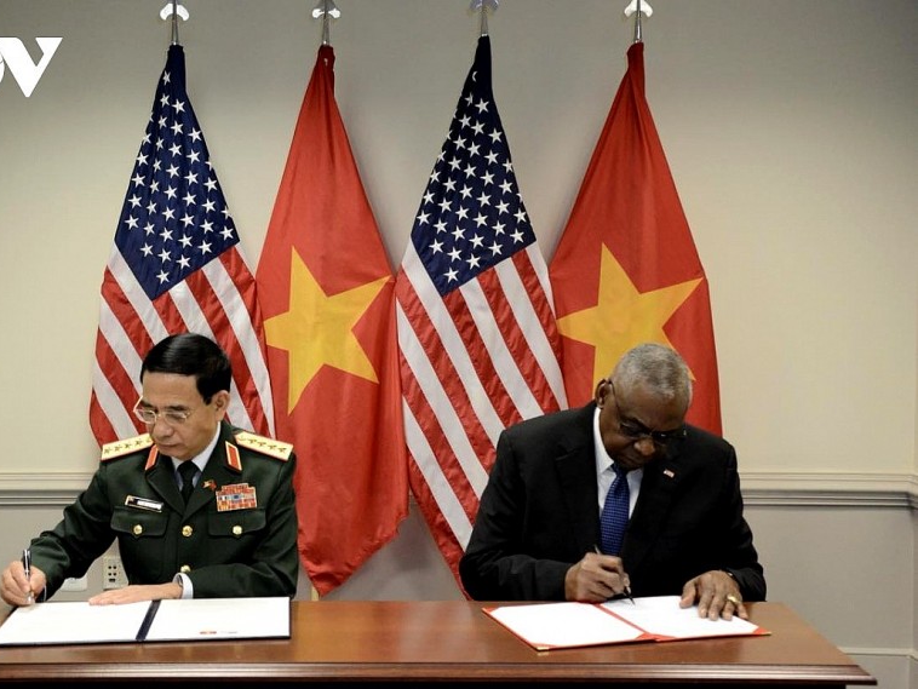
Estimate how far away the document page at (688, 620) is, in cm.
183.1
